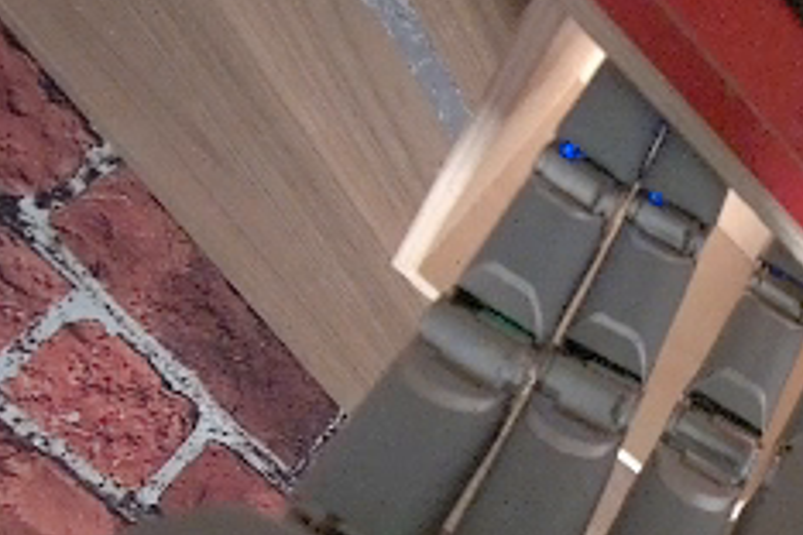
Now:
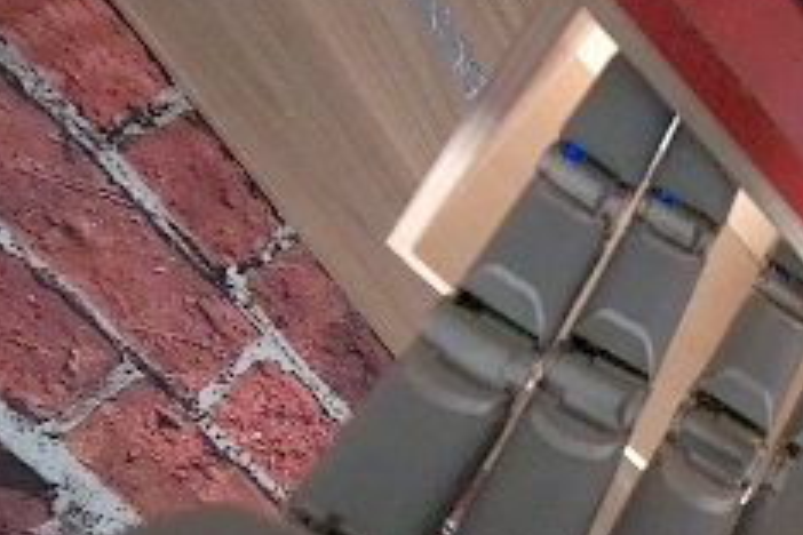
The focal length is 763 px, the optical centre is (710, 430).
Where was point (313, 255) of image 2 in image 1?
[145, 185]
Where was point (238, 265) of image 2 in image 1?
[36, 195]
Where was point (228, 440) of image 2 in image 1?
[31, 424]
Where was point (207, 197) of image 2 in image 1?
out of view
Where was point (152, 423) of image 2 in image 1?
out of view
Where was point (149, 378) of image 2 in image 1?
out of view
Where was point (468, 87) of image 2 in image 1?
out of view
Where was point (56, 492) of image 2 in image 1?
out of view
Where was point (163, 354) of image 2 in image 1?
out of view
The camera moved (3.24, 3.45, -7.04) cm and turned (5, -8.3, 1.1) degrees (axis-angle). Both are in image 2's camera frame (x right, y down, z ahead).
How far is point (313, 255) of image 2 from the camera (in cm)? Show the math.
Same point in image 1: (145, 185)
Lens distortion: small, but non-square pixels can throw off triangulation
Depth by eye ≈ 54.4 cm
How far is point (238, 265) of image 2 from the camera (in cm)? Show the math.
Same point in image 1: (36, 195)
Lens distortion: small, but non-square pixels can throw off triangulation
Depth by eye ≈ 51.2 cm
